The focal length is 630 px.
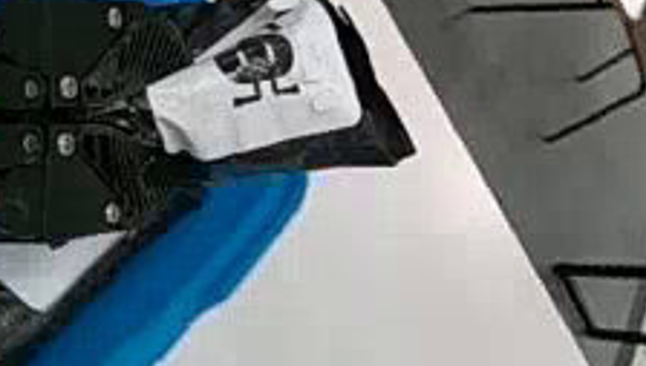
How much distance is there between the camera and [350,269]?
41.9cm

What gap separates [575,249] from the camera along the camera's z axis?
2158 millimetres

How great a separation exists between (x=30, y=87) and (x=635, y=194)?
2.774 m

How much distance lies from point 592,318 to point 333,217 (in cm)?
201.5

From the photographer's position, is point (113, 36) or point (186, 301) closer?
point (113, 36)

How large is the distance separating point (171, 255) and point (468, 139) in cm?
159.9

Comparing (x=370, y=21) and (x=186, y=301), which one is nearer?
(x=186, y=301)

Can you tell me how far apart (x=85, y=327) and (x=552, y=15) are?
2251 mm

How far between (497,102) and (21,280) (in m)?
1.817

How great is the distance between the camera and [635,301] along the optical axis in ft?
8.034

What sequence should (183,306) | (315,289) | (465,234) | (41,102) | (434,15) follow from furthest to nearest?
(434,15) → (465,234) → (315,289) → (183,306) → (41,102)

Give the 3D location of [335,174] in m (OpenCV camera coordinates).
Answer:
(0.010, -0.006, 0.415)

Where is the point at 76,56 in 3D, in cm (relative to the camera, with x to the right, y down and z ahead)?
(-6.1, -3.2, 15.8)

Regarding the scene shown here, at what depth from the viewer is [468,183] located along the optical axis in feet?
1.670

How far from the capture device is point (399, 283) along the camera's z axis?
17.62 inches

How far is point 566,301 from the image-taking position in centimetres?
207.7

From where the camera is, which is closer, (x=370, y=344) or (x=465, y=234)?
(x=370, y=344)

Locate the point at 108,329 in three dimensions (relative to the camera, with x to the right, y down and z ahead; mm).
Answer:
(-83, 57, 262)

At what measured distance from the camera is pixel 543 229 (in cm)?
203.6

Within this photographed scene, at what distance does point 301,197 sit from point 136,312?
8.5cm

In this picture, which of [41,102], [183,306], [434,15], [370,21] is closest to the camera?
[41,102]

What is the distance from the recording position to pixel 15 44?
0.495ft

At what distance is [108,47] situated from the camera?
6.43 inches
